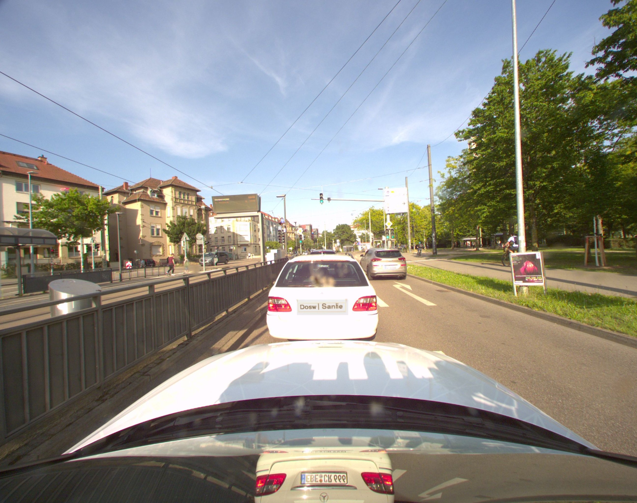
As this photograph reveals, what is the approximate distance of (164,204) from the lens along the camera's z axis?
47.8 meters

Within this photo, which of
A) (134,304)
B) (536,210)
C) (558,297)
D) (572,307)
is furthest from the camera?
(536,210)

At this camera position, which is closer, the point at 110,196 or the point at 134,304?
the point at 134,304

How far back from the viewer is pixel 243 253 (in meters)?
75.4

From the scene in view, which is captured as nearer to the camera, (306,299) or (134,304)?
(134,304)

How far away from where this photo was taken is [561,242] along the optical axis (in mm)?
45257

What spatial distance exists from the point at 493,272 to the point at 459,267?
3.24 m

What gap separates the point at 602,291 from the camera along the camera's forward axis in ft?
20.5

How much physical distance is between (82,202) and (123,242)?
20580mm

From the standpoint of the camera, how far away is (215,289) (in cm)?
464

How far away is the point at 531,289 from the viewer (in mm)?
6665

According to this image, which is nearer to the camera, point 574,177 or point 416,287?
point 416,287

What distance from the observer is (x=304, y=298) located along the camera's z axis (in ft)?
11.1

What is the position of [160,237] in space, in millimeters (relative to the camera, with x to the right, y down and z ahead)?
(-31941, -2380, 46908)

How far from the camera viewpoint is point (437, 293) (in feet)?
26.6

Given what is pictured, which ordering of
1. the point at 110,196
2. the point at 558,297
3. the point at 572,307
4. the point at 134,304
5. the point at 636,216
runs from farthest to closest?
the point at 110,196 > the point at 636,216 > the point at 558,297 > the point at 572,307 > the point at 134,304

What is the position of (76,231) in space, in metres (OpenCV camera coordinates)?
(-29.51, -2.18, 28.56)

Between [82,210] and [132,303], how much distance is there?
35886mm

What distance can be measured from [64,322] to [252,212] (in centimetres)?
582

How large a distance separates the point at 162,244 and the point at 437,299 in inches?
2099

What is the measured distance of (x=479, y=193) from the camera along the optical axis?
15.1 metres

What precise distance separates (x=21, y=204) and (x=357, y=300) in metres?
49.2

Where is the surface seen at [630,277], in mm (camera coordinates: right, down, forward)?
(9913, 863, 7668)
